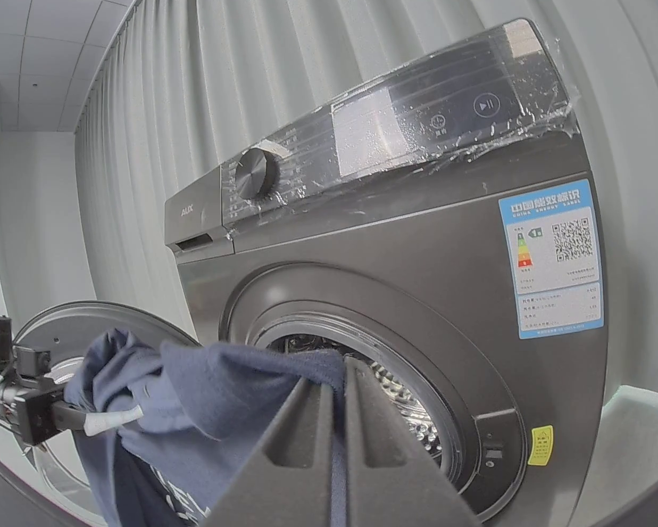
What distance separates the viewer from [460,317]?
0.717ft

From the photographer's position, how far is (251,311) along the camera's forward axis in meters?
0.39

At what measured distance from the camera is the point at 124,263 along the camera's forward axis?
2077 millimetres

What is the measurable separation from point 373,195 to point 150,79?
1998 millimetres

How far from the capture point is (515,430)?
215 mm

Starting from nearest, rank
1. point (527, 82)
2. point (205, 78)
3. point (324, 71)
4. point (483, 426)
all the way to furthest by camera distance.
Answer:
point (527, 82) → point (483, 426) → point (324, 71) → point (205, 78)

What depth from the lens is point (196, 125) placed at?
3.741 ft

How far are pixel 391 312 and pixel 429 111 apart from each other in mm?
180

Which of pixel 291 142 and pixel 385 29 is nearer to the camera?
pixel 291 142

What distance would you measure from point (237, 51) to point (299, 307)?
1.16m

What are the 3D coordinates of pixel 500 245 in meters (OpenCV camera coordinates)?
(0.126, -0.010, 0.185)

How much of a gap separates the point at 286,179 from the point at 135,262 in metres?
2.18

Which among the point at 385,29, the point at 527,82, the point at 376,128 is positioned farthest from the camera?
the point at 385,29

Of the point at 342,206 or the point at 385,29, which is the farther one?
the point at 385,29

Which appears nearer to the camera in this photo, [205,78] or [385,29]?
[385,29]

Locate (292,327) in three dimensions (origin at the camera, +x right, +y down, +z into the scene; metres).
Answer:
(-0.044, 0.078, 0.340)

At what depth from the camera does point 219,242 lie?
376 mm

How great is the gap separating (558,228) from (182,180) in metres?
1.48

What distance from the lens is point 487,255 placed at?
0.19 m

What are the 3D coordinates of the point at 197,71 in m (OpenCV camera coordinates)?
(-0.689, -0.950, 1.112)

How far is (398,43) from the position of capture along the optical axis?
617 millimetres

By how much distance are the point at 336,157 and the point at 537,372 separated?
0.25 metres

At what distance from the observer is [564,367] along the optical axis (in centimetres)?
17.8
